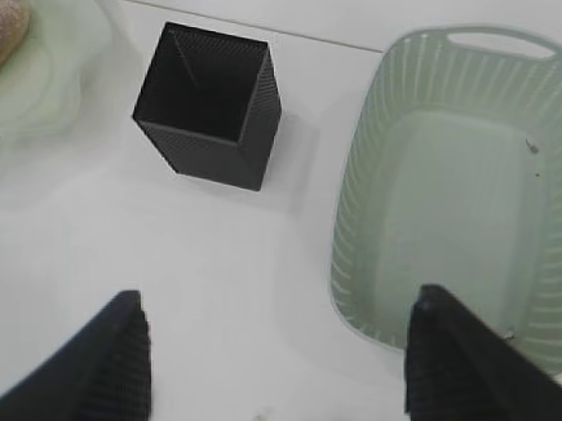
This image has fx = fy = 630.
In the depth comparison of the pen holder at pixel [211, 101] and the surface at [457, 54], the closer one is the surface at [457, 54].
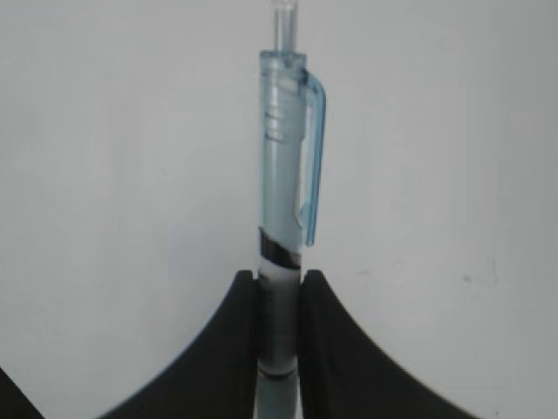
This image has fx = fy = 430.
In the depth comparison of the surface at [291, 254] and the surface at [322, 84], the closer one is the surface at [291, 254].
